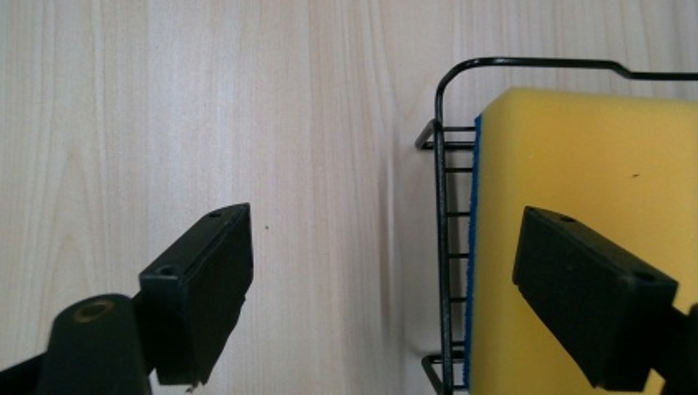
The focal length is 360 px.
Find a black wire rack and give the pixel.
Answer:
(445, 250)

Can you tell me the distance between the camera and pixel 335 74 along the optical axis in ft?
0.606

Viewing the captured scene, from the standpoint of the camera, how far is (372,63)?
7.31 inches

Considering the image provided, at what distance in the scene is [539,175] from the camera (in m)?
0.116

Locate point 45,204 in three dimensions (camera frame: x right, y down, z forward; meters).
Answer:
(-0.149, 0.004, 0.175)

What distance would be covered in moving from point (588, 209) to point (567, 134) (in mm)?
26

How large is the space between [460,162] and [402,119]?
37 mm

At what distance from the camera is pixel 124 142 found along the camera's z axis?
0.586 ft

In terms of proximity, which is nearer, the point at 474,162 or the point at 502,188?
the point at 502,188

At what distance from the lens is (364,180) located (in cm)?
18.2

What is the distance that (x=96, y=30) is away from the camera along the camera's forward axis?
0.182 metres

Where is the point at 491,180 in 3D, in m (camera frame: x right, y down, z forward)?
(0.052, -0.006, 0.129)

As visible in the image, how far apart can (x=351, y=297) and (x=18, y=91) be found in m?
0.196

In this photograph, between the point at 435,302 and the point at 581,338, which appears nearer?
the point at 581,338

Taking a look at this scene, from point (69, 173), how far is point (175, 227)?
2.33 inches

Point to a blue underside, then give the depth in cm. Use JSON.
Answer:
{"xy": [473, 229], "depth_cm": 14.1}

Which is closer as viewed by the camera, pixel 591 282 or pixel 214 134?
pixel 591 282

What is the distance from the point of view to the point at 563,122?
11.7 cm

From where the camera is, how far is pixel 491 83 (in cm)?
18.7
